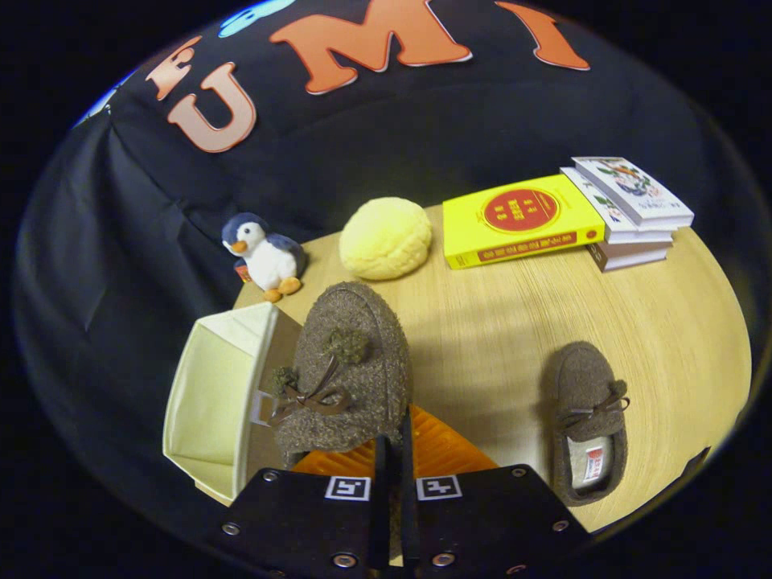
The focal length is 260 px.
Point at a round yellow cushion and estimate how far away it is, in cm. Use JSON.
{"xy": [385, 238], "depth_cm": 38.8}
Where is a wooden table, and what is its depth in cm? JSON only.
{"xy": [500, 322], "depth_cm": 34.0}
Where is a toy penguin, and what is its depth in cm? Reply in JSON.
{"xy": [264, 256], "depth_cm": 49.6}
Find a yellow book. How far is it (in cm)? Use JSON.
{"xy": [516, 221], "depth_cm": 36.9}
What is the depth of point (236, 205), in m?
0.700
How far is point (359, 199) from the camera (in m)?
0.642
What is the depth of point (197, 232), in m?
0.702
